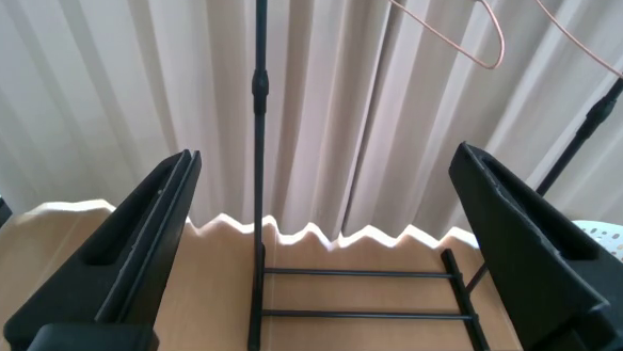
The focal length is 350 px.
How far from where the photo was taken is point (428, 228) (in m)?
1.464

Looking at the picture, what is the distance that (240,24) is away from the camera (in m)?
0.873

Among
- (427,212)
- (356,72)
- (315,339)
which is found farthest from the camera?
(427,212)

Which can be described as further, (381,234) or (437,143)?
(381,234)

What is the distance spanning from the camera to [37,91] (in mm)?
1005

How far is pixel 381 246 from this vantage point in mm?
1450

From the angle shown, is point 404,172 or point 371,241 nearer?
point 404,172

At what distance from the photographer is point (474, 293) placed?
1.328 m

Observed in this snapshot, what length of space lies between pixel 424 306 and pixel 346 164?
59.5 centimetres

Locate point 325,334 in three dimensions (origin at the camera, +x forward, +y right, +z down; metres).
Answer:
(1.157, 0.047, 0.527)

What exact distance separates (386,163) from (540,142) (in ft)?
1.604

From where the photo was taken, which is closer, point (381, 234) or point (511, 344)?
point (511, 344)

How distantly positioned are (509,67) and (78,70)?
121.3cm

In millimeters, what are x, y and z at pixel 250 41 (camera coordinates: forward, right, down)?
(899, -160, -351)

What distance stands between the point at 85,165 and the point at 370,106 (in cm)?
101.1

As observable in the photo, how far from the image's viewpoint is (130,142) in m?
1.137

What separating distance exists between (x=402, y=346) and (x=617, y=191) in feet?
3.198

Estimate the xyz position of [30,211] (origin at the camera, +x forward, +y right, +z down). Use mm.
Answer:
(1371, -1151, 149)

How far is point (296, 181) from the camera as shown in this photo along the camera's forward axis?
1.224 metres

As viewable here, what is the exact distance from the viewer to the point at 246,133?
3.608ft

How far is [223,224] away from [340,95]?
2.529 ft

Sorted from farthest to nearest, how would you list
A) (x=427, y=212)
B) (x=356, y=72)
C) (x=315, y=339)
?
1. (x=427, y=212)
2. (x=315, y=339)
3. (x=356, y=72)

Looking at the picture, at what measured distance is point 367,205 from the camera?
1344 millimetres
